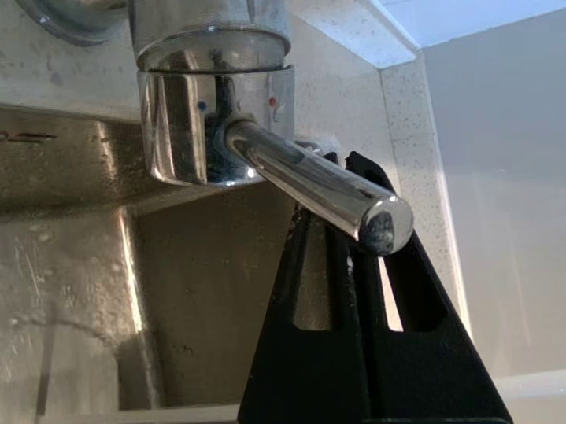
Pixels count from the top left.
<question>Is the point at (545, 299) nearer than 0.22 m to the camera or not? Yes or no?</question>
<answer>no</answer>
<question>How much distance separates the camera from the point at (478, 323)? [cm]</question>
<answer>53.7 cm</answer>
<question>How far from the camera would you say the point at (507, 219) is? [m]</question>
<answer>0.519 m</answer>
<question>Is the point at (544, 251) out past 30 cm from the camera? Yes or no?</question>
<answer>yes</answer>
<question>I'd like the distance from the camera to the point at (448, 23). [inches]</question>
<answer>18.8 in</answer>
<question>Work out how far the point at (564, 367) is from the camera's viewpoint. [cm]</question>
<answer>50.5 cm</answer>
